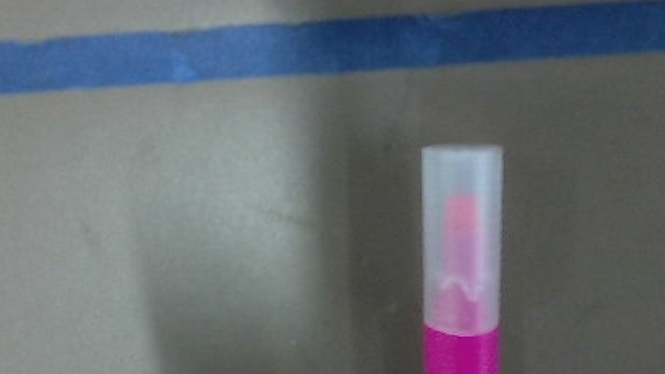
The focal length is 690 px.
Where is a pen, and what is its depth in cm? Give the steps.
Pixel: (459, 175)
Edges: (425, 368), (496, 368)
Apparent span = 496 − 425 = 71 px
Actual span ≈ 1.5 cm
Depth = focal length × actual span / apparent span = 690 × 1.5 / 71 = 14.6 cm
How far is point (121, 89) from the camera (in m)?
0.136
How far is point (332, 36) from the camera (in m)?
0.136
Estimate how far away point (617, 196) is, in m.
0.145
